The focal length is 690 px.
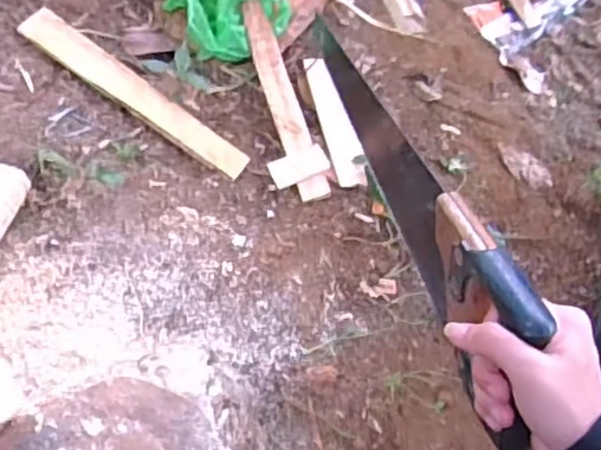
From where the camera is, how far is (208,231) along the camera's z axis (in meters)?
0.807

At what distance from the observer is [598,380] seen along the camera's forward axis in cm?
38.6

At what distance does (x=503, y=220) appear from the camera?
941 mm

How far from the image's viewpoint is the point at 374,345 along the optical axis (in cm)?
78.5

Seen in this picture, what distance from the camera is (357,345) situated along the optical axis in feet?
2.554

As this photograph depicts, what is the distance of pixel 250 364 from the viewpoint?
0.715 meters

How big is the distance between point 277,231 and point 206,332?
0.178m

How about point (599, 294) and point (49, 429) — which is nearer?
point (49, 429)

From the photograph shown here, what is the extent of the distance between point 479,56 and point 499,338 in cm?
84.4

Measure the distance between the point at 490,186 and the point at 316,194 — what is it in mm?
253

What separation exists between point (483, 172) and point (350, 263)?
261 mm

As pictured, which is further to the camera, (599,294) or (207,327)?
(599,294)

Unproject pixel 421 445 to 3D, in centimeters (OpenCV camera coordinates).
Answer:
(13.7, 25.0, 75.6)

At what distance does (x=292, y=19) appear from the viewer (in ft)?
3.362

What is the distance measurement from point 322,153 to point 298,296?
222mm

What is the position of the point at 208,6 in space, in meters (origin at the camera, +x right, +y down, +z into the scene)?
(-0.120, -0.291, 0.988)

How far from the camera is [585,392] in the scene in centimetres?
37.5

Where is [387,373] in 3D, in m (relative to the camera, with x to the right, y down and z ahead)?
(0.098, 0.167, 0.763)

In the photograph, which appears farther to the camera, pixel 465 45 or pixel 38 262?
pixel 465 45

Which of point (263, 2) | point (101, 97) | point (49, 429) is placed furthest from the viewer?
point (263, 2)

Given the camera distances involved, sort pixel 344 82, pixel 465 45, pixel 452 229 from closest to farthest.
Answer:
pixel 452 229 < pixel 344 82 < pixel 465 45

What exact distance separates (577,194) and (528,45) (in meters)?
0.345

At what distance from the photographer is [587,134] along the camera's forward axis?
3.511ft
